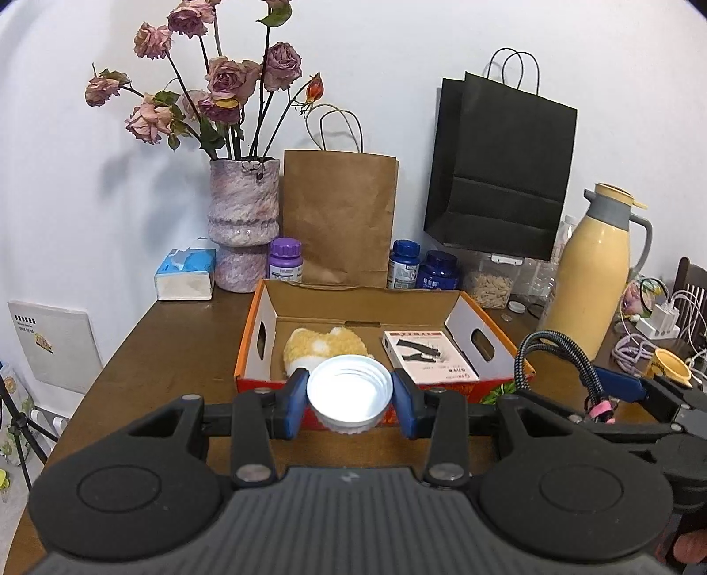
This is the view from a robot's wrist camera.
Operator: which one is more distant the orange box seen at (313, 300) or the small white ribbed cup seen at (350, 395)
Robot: Looks like the orange box.
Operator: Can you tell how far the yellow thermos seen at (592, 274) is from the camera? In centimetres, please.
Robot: It's about 43.6 centimetres away.
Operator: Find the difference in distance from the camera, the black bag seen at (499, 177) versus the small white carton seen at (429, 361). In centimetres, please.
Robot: Roughly 11.0 centimetres farther from the camera.
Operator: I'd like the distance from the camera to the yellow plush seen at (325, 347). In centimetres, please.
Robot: 36.8 centimetres or so.
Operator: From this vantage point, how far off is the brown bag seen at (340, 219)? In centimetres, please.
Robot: The depth is 57.3 centimetres.
